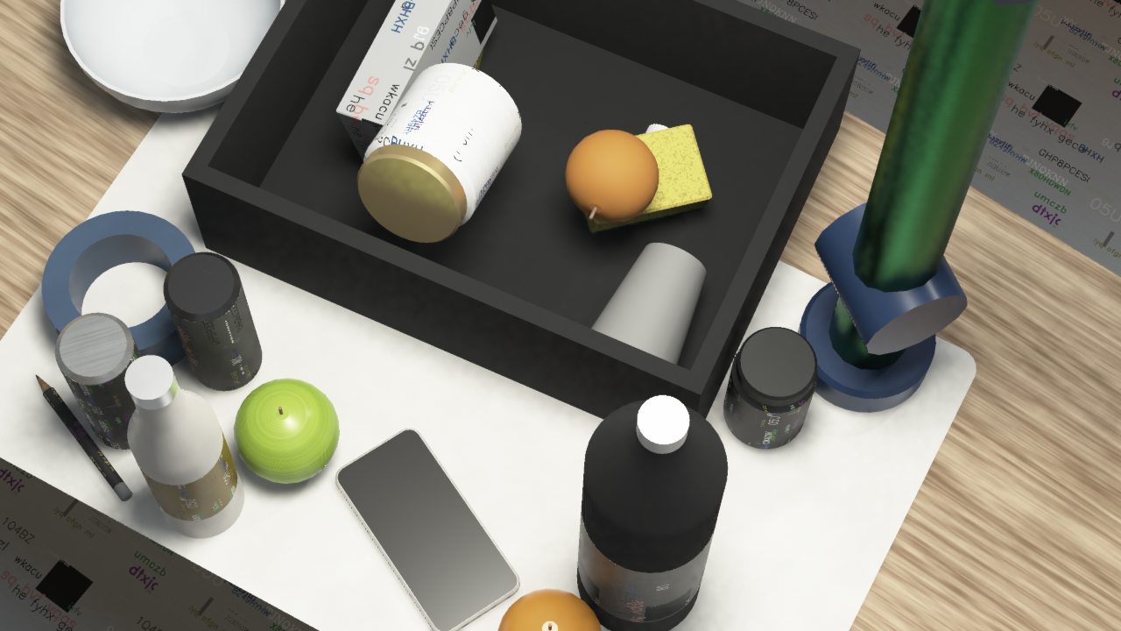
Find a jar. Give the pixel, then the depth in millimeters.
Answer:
[771,387], 1440 millimeters

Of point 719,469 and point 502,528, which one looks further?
point 502,528

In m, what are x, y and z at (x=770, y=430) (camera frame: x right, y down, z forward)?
(0.149, 0.082, 1.485)

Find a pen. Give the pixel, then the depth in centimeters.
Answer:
(85,441), 151.2 centimeters

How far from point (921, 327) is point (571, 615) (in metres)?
0.309

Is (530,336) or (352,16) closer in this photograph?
(530,336)

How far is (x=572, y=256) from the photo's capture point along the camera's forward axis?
1.584 m

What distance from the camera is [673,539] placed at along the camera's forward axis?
1267mm

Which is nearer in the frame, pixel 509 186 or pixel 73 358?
pixel 73 358

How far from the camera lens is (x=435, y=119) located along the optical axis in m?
1.448

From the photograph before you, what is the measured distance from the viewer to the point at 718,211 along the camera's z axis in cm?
160.1

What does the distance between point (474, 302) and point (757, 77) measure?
1.018 ft

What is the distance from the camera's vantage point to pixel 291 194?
1603 millimetres

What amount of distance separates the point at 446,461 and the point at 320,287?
0.162 metres

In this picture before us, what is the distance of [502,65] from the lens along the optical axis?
1.652 metres

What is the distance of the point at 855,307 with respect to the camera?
141.3 centimetres

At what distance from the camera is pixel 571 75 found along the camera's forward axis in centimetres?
164.9

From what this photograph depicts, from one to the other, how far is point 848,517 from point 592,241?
0.286m

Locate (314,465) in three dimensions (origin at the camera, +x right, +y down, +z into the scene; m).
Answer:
(-0.173, 0.106, 1.472)
